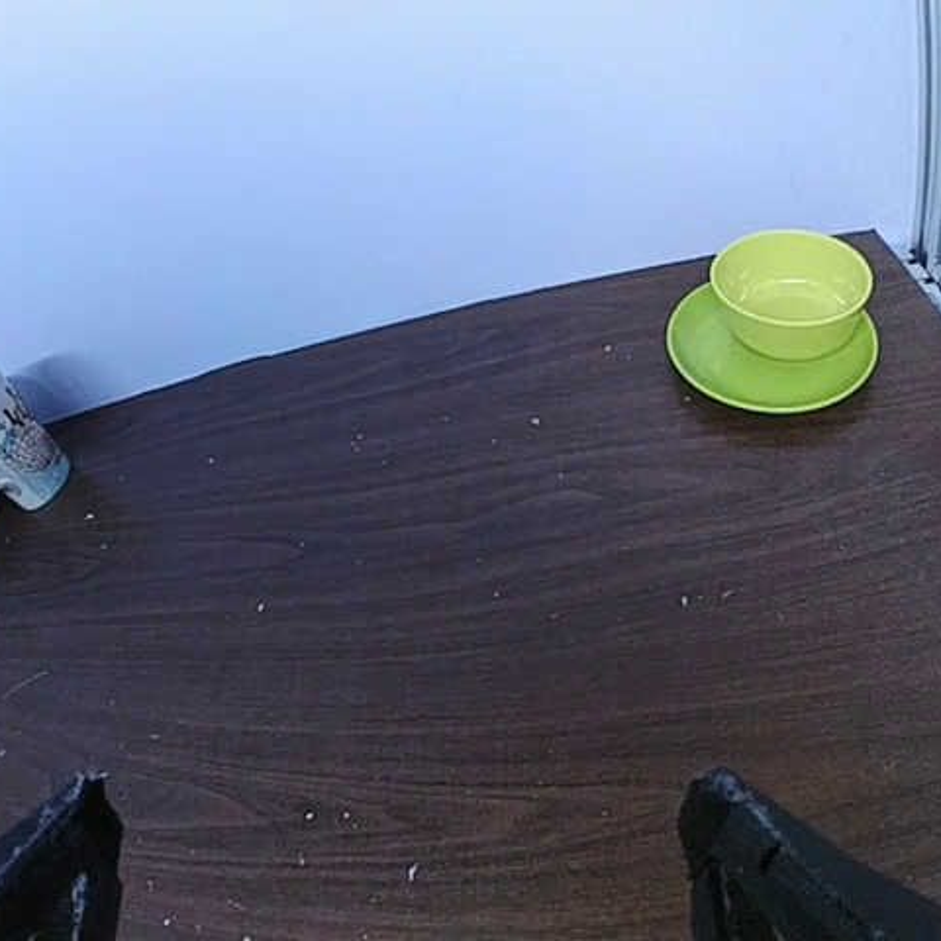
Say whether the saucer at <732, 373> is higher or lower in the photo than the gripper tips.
In the photo, the saucer at <732, 373> appears higher than the gripper tips.
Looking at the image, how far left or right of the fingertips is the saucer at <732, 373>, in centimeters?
My estimate is 22.5 cm to the right.
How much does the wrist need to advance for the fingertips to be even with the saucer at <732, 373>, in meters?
Approximately 0.333 m.
